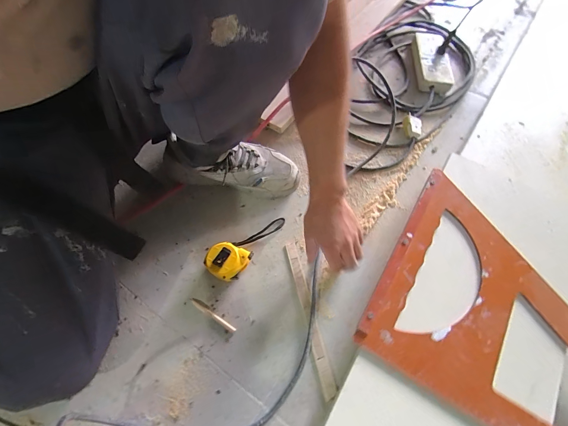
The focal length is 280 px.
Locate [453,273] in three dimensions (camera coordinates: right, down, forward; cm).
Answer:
(27.2, 9.7, 45.4)

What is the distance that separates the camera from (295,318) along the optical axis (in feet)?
1.52

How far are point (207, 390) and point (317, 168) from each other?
0.37 meters

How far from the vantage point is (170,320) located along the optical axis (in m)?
0.47

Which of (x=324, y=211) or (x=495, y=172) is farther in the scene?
(x=495, y=172)

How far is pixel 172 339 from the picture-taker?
1.490 feet

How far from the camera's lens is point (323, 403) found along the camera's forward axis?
41.2cm

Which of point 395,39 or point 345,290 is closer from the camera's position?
point 345,290

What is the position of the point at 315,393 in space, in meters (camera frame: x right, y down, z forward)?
(0.047, 0.268, 0.419)

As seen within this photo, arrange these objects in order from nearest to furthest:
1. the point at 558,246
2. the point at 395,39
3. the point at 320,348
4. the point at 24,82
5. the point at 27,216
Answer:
the point at 24,82
the point at 27,216
the point at 320,348
the point at 558,246
the point at 395,39

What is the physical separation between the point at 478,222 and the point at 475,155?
0.17m

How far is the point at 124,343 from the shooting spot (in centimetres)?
45.2

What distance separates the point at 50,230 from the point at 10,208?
4.9 cm

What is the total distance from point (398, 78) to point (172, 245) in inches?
27.01

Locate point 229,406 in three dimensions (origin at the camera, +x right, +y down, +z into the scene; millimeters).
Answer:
(-80, 282, 412)

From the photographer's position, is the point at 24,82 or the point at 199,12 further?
the point at 24,82

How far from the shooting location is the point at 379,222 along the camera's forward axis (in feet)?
1.77

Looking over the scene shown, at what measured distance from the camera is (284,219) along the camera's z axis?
1.791ft

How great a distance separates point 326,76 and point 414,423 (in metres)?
0.46

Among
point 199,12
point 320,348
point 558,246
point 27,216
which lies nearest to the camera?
point 199,12

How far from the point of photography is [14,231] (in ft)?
1.10

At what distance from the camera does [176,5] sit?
0.496 ft

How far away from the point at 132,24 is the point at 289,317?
423mm
